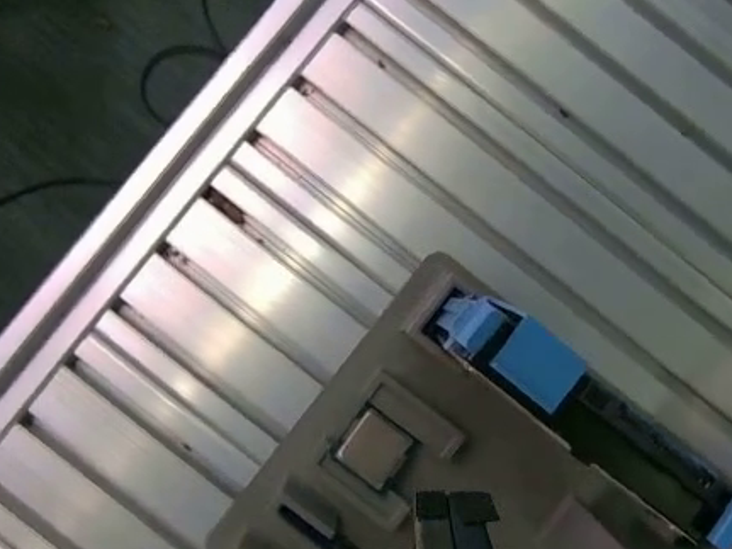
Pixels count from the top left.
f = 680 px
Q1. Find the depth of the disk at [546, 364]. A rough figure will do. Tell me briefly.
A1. Along the camera's viewing axis, the disk at [546, 364] is 22 centimetres out.

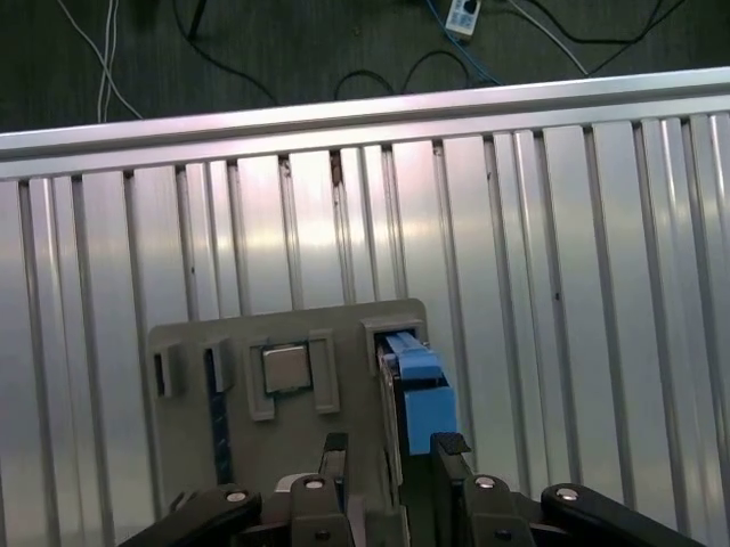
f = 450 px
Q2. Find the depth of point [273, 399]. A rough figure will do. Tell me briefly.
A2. Along the camera's viewing axis, point [273, 399] is 33 centimetres out.

